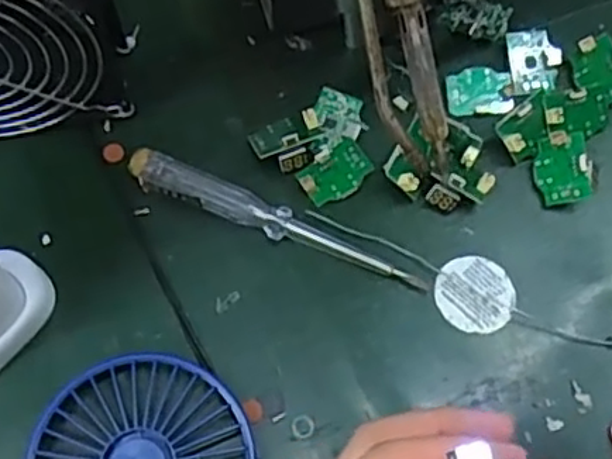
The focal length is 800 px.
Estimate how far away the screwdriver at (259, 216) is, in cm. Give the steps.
Opposite edges: (128, 168), (422, 280)
Physical size parallel to the image plane ~ 13.6 cm
Size in the image = sqrt((422 - 128)**2 + (280 - 168)**2) = 315 px
Distance from the camera = focal length * physical size / size in the image = 800 * 13.6 / 315 = 34.5 cm
